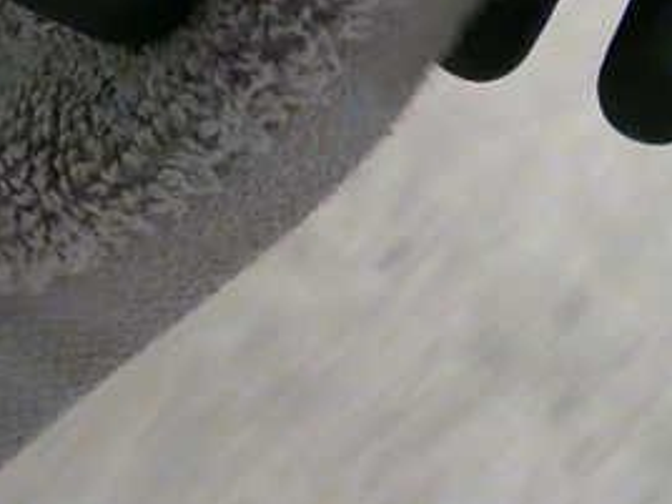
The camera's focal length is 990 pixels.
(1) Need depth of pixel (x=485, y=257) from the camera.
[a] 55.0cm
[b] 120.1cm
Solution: a
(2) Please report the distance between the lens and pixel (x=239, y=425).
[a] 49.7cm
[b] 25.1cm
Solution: a
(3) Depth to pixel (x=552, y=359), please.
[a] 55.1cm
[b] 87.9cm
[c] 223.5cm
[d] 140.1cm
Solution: a
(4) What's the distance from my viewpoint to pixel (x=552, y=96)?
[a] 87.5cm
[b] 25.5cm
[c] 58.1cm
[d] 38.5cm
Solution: c
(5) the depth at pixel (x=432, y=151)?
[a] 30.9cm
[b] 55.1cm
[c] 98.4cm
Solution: b
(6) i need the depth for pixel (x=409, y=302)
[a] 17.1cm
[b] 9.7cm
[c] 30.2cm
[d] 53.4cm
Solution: d
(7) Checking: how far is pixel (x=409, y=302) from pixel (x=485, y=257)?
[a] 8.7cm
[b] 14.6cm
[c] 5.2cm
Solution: c
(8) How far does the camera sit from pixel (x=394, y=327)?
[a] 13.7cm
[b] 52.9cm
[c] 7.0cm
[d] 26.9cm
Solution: b
